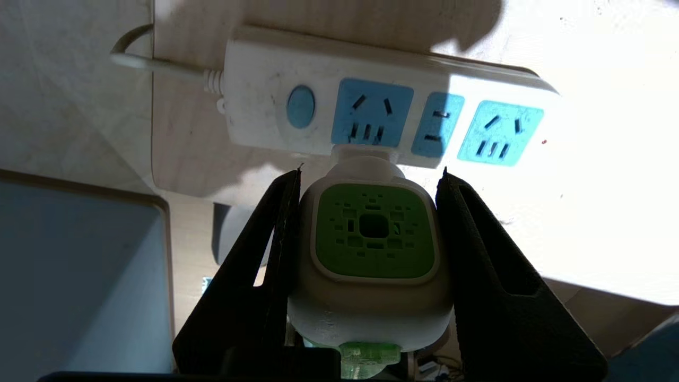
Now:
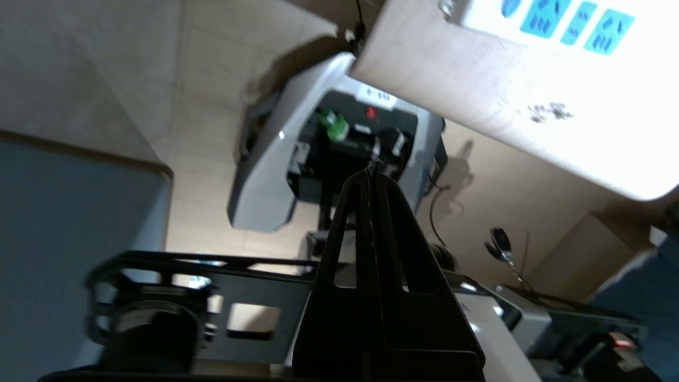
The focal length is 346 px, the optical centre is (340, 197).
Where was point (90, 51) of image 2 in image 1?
[70, 92]
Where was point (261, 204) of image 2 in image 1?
hidden
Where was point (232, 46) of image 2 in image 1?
hidden
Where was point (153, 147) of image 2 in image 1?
[145, 180]
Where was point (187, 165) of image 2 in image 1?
[180, 196]
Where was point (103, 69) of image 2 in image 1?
[85, 109]
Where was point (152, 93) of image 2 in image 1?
[134, 128]
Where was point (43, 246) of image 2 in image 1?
[25, 294]
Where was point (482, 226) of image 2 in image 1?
hidden
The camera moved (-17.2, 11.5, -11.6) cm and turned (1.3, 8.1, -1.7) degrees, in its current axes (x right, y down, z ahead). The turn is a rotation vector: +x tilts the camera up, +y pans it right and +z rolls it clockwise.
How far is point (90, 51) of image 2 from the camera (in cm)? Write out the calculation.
Match in image 1: (70, 92)
Lens distortion: small
With the camera's turn undone = (70, 92) rotated by (-1.3, -8.1, 1.7) degrees = (-13, 77)
Parallax in x = -13 − 90 = -103 px
Pixels from centre = -13 − 340 = -353 px
Depth = (focal length × move right − pixels from centre × move ahead) / parallax = (346 × (-17.2) − (-353) × (-11.6)) / (-103) = (-5951.2 − 4094.8) / (-103) = -10046 / (-103) = 97.5 cm
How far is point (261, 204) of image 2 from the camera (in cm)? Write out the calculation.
Match in image 1: hidden, so can't triangulate
Depth by eye ≈ 101.2 cm
